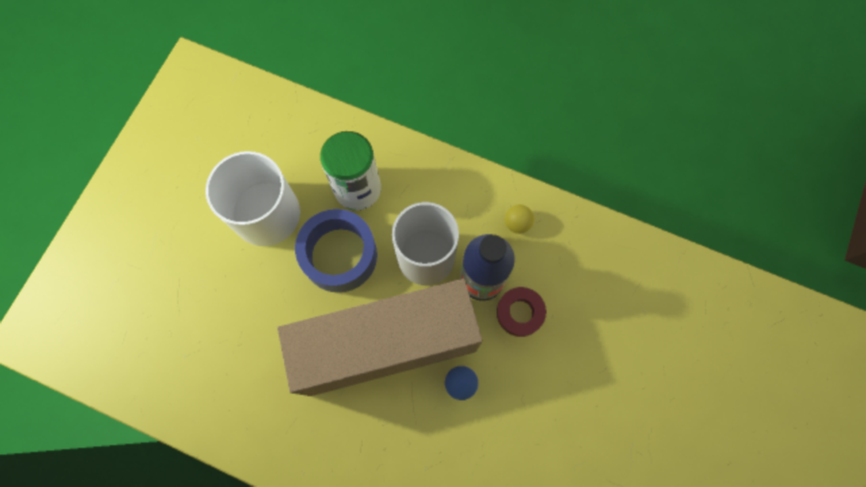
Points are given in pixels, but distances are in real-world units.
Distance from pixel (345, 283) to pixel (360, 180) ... 13.3 cm
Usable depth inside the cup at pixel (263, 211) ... 9.9 cm
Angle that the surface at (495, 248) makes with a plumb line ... 89 degrees
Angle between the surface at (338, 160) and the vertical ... 90 degrees
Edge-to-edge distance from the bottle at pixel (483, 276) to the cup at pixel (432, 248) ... 1.1 cm
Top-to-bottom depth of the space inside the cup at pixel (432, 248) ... 11.1 cm
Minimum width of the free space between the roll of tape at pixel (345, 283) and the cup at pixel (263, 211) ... 2.3 cm
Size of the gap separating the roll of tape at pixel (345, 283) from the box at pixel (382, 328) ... 4.7 cm
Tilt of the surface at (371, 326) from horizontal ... 0 degrees
